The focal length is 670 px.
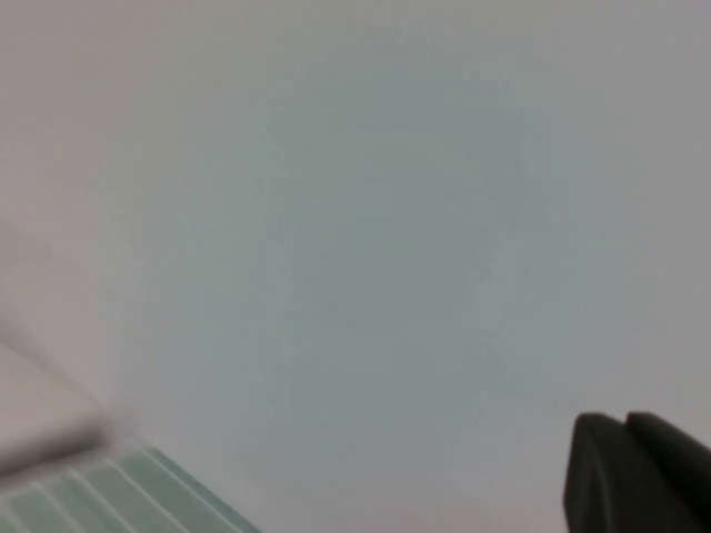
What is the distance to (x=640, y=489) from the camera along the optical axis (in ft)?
0.286

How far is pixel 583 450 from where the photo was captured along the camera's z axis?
10.8cm

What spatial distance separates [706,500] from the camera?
88 mm

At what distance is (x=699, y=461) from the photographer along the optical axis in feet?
0.311

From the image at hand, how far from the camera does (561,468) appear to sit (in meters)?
0.406
